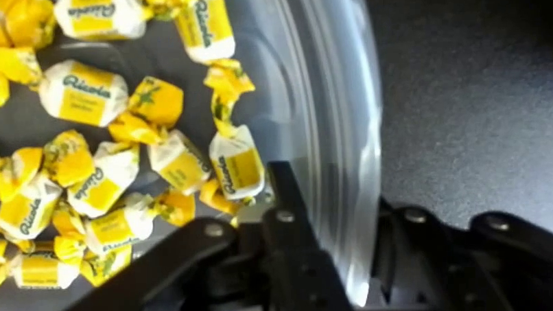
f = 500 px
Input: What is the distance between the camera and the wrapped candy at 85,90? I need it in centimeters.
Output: The depth is 16.2 centimeters.
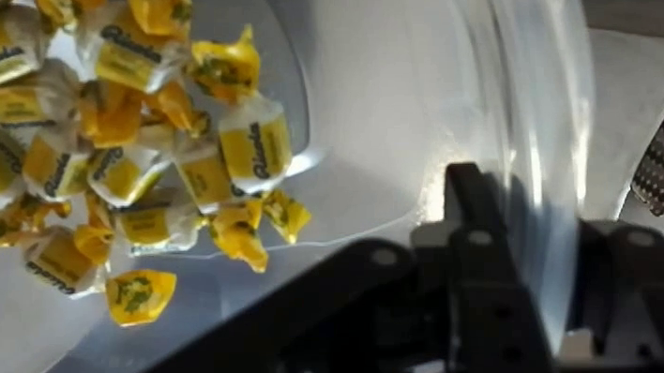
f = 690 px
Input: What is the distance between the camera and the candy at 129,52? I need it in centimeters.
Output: The depth is 17.1 centimeters.
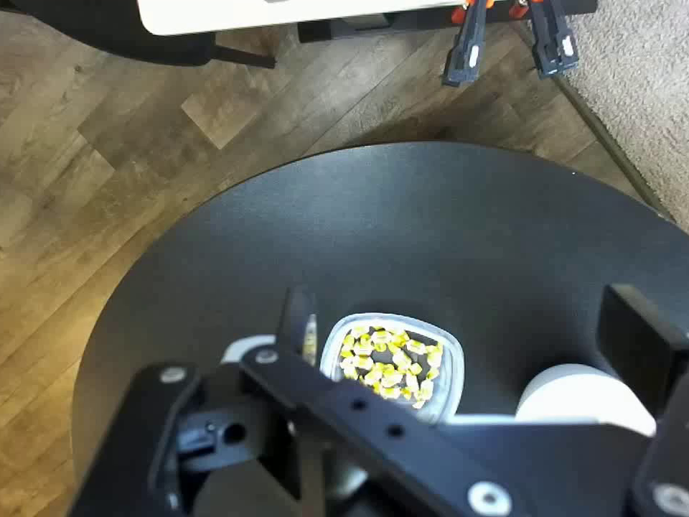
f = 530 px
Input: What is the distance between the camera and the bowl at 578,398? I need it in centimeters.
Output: The depth is 64.1 centimeters.
